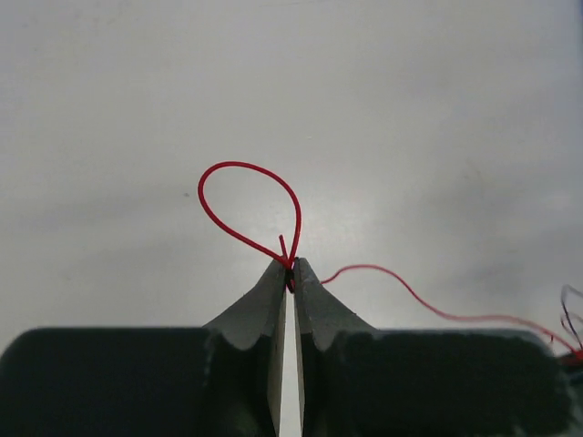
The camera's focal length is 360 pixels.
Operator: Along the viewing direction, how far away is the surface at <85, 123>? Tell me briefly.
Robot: 0.323 meters.
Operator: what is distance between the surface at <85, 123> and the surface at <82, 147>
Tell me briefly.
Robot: Roughly 0.023 meters in a straight line.
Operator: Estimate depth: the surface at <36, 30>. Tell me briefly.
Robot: 0.316 meters from the camera.
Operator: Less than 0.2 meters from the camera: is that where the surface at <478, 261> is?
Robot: no
